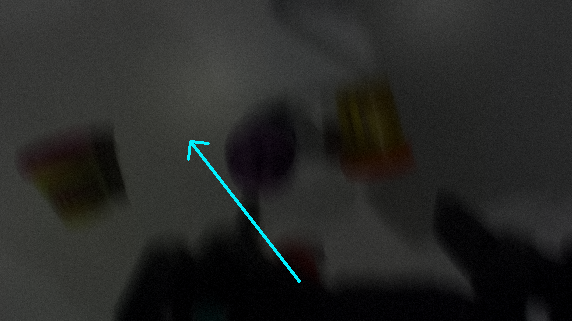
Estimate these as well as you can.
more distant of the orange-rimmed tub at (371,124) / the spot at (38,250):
spot at (38,250)
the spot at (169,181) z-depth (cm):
27.7
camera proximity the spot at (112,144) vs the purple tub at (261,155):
purple tub at (261,155)
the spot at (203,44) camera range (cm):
24.0
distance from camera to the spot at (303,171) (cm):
26.9
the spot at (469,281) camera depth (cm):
29.6
